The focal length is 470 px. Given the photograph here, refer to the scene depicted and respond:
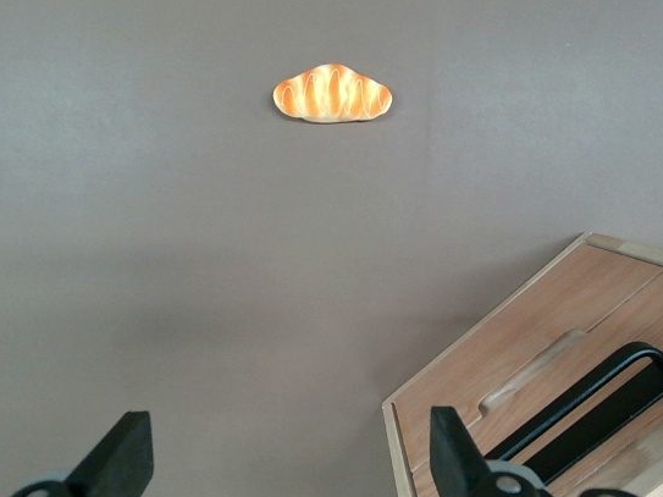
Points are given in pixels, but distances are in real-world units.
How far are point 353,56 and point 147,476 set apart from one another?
47.7cm

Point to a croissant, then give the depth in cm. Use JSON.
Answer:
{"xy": [332, 97], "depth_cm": 50.3}

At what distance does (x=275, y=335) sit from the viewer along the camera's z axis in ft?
1.906

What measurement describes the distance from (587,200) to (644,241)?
0.084 meters

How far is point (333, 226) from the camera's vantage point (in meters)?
0.556

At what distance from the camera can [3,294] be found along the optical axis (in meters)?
0.573

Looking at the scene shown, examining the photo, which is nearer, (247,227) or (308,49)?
(308,49)

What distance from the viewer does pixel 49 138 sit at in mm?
537

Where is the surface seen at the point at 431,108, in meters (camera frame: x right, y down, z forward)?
(0.112, -0.158, 0.531)

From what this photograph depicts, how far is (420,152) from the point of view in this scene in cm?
54.0

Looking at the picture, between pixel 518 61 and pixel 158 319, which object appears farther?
pixel 158 319

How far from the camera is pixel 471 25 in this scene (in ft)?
1.684

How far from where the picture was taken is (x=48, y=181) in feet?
1.792

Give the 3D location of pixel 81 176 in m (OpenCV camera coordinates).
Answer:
(-0.293, -0.084, 0.545)

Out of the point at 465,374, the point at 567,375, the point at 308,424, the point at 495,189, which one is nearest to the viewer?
the point at 567,375

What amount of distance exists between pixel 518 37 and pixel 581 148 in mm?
144

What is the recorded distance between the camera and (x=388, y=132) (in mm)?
536

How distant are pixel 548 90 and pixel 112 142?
49.7cm

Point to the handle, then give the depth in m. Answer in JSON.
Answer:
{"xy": [608, 408], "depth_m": 0.345}
